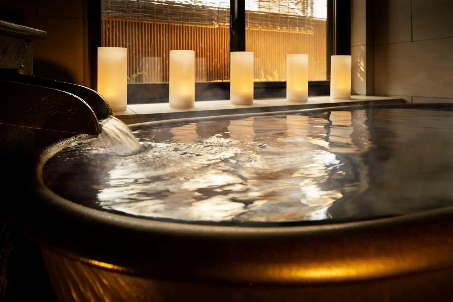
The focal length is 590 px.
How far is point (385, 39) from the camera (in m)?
2.17
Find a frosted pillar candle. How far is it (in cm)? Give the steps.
Pixel: (112, 76)
Endpoints: (110, 47), (116, 110)
Size in the image = sqrt((116 - 110)**2 + (110 - 47)**2) = 63 px
True size ~ 17.0 cm
Distance from the camera = focal length * true size / size in the image = 590 * 17.0 / 63 = 159.2 cm
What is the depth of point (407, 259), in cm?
70.8
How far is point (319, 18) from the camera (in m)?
2.28
